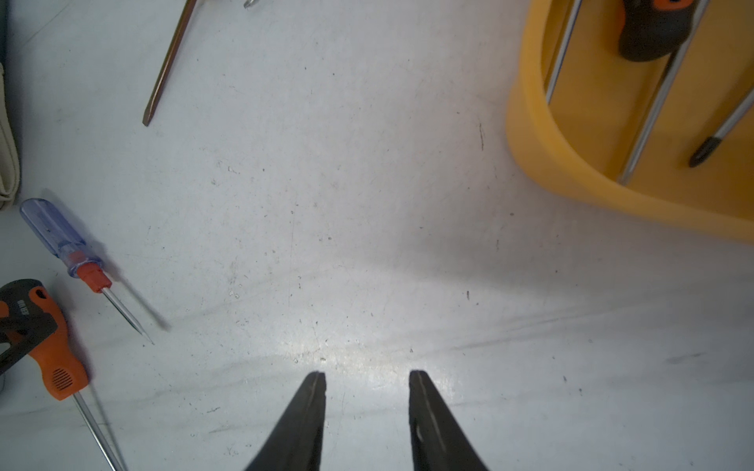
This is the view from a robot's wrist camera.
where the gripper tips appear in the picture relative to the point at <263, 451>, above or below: Above
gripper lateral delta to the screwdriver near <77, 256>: Left 9 inches
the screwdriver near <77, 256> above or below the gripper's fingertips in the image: Above
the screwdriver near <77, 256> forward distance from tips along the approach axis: 5 inches
